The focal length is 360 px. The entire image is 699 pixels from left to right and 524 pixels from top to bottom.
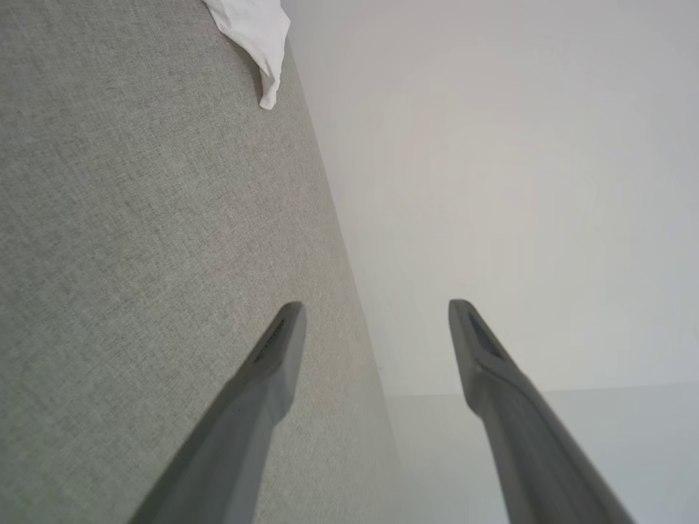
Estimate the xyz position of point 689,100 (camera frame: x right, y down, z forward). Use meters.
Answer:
(0.425, -0.203, 0.391)

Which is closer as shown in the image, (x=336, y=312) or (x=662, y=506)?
(x=336, y=312)

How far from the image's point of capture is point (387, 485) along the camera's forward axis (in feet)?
1.803

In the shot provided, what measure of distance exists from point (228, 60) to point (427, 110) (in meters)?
0.341

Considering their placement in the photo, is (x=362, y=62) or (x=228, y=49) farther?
(x=362, y=62)

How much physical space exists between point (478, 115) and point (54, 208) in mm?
485

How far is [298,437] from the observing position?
0.909 ft

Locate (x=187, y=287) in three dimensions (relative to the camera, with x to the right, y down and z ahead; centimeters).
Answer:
(-8.1, 1.3, 18.6)

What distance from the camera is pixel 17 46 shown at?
12.3 cm

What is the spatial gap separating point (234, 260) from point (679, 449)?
0.844 meters

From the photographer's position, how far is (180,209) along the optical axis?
0.185 m

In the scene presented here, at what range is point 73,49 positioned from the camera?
0.459ft

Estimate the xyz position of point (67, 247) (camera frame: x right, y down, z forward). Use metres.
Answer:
(-0.103, -0.006, 0.137)

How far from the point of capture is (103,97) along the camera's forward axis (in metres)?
0.151

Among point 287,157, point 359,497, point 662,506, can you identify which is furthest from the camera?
point 662,506

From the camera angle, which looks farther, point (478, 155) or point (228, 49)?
point (478, 155)

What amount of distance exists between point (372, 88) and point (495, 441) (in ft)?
1.733

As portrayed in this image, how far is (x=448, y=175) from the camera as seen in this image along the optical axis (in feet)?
1.729

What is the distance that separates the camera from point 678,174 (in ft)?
1.400

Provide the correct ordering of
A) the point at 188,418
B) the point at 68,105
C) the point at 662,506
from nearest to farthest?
the point at 68,105 < the point at 188,418 < the point at 662,506

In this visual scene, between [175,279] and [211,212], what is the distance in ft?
0.145

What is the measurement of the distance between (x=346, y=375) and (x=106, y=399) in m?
0.263

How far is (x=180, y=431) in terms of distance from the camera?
179mm
